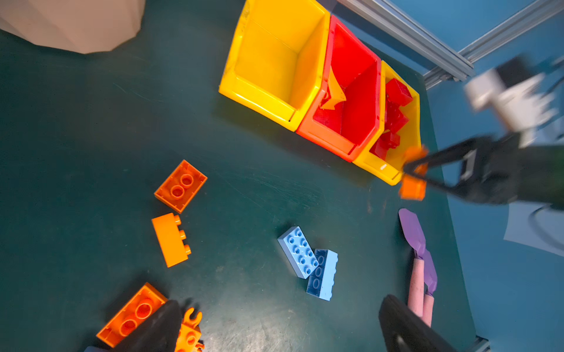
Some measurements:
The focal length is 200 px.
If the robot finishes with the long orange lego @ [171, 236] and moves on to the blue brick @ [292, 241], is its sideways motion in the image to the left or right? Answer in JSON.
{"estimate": "right"}
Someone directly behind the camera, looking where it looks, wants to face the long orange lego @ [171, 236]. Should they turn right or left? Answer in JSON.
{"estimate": "left"}
